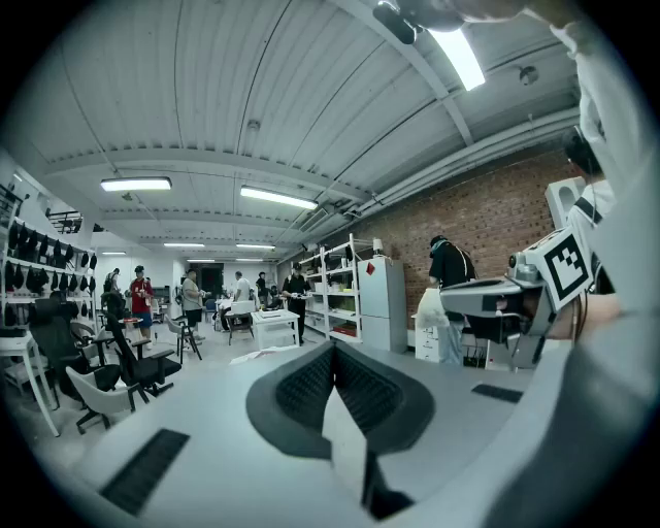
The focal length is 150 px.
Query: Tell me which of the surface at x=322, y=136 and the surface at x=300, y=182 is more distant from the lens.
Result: The surface at x=300, y=182
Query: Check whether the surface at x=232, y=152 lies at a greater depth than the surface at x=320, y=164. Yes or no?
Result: No
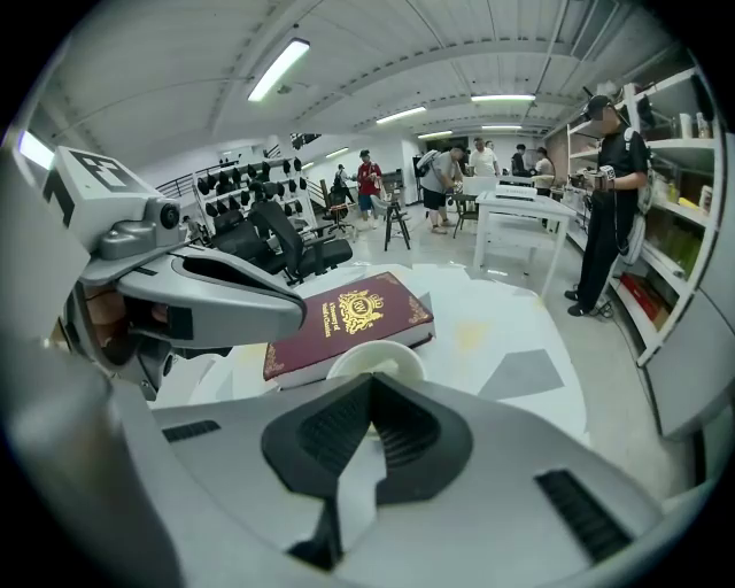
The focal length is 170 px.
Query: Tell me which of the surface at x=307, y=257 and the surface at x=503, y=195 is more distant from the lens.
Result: The surface at x=307, y=257
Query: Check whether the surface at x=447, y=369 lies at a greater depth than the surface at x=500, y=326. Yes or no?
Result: No
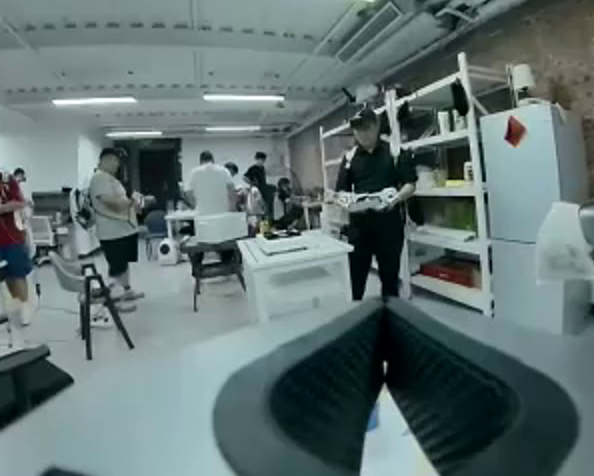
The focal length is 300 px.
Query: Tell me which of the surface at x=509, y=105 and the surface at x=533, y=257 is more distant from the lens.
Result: The surface at x=509, y=105
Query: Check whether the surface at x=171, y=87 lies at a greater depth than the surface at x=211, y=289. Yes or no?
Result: Yes
